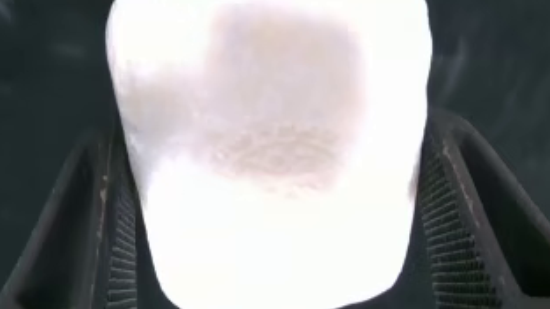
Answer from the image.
What's the as-the-crow-flies distance from the surface at (x=6, y=104) to the surface at (x=155, y=206) in inches? Round it. Digits only.
5
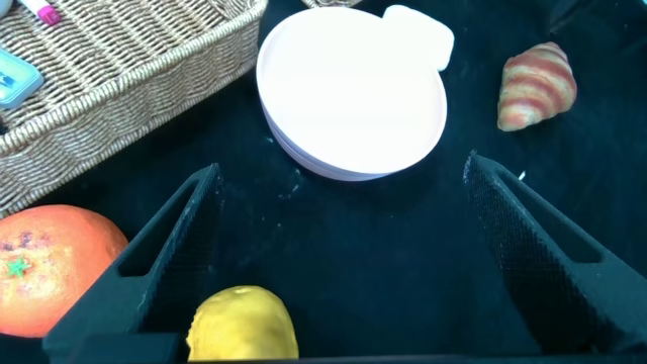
What's the as-the-crow-flies distance from the surface at (x=265, y=203) to the surface at (x=513, y=308) in inches? Round it. Digits only.
9
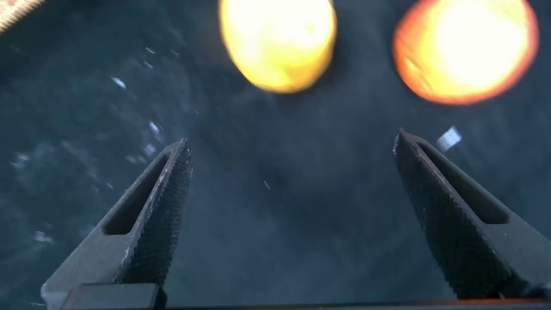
What's the as-the-crow-flies distance from the surface at (x=170, y=285) to the surface at (x=246, y=154) in inches? Round it. Digits only.
5
